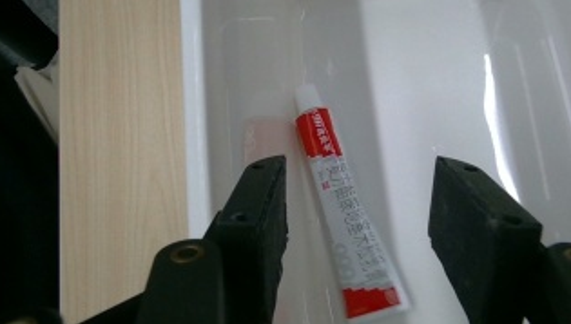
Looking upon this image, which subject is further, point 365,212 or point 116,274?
point 116,274

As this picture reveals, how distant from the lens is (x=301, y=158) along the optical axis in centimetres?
22.8

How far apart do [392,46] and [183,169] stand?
0.154 metres

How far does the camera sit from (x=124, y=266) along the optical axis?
260 mm

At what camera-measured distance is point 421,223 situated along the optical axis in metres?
0.217

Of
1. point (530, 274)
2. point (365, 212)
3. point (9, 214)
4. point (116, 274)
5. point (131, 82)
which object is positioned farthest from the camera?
point (9, 214)

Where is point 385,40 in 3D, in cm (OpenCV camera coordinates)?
(6.2, -7.6, 24.0)

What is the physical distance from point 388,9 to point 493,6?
63mm

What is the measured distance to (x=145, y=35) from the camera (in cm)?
28.8

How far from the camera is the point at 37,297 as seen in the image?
34.3 centimetres

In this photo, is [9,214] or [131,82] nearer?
[131,82]

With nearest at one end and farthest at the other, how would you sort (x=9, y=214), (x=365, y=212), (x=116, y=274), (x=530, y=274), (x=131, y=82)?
(x=530, y=274) → (x=365, y=212) → (x=116, y=274) → (x=131, y=82) → (x=9, y=214)

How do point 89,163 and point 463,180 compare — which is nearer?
point 463,180

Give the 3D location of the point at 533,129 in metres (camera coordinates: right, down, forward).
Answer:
(0.141, -0.018, 0.211)

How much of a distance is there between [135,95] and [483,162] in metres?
0.230

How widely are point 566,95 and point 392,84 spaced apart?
0.099 metres

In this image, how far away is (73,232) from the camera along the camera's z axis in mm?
272

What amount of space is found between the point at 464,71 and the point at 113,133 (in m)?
0.233

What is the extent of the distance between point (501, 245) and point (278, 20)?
17.0cm

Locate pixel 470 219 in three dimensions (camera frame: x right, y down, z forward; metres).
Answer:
(0.038, 0.012, 0.077)

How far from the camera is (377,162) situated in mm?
228

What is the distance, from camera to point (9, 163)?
355 mm

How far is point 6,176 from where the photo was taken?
1.146 feet
